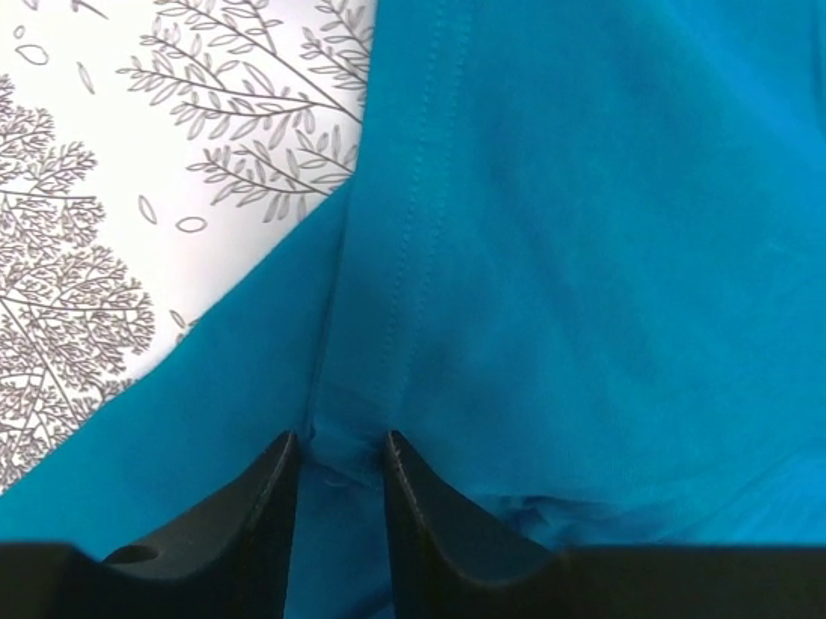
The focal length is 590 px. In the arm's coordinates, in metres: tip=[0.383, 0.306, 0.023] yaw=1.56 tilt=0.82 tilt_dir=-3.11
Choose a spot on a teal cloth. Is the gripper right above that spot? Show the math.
Teal cloth: pixel (559, 282)
Going straight down, the gripper lands at: (338, 444)
Offset right in the image ~ 0.054 m
Offset up in the image ~ 0.041 m
Image right, in the arm's axes = (cos(yaw), sin(yaw)) = (cos(1.56), sin(1.56)) = (0.011, 1.000)
Image up, in the arm's axes = (-sin(yaw), cos(yaw)) = (-1.000, 0.011)
Move = offset right * image right + offset up * image up = 0.054 * (0.011, 1.000) + 0.041 * (-1.000, 0.011) = (-0.040, 0.054) m
New position = tip + move = (0.383, 0.306) + (-0.040, 0.054) = (0.343, 0.360) m
Distance to move = sqrt((-0.040)**2 + 0.054**2) = 0.067 m
Lined up (within 0.02 m)? 0.067 >= 0.02, so no
